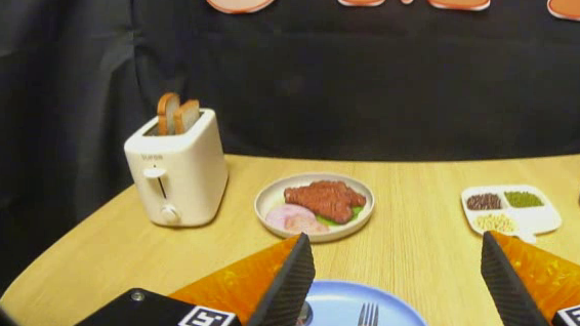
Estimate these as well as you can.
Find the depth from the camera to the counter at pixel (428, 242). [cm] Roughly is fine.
46
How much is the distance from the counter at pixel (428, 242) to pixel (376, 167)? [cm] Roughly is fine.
30
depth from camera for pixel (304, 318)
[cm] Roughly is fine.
35
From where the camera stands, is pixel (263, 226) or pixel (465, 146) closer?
pixel (263, 226)
